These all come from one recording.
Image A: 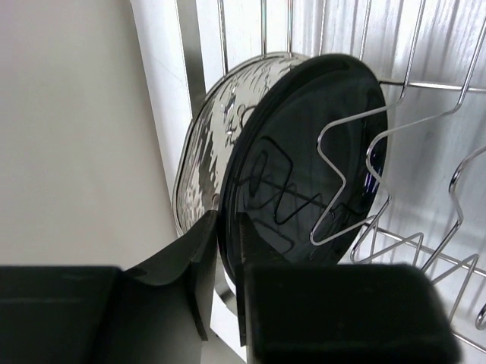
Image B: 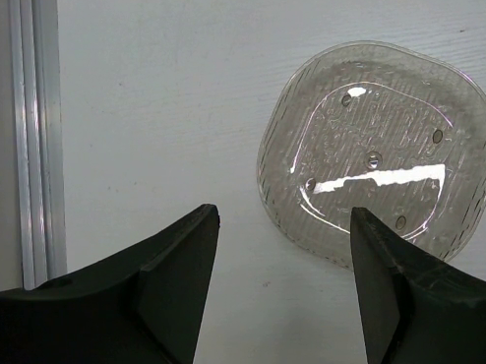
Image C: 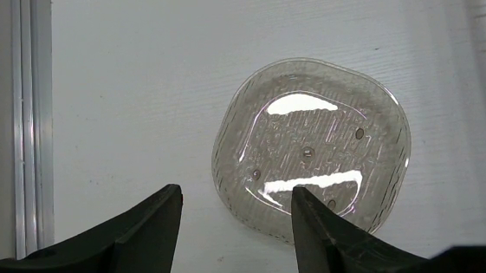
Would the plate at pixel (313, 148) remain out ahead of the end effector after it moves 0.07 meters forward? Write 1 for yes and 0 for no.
1
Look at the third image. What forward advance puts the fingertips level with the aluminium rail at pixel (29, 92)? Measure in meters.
About 0.193 meters along the axis.
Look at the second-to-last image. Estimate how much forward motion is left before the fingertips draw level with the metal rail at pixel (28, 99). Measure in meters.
Something like 0.172 meters.
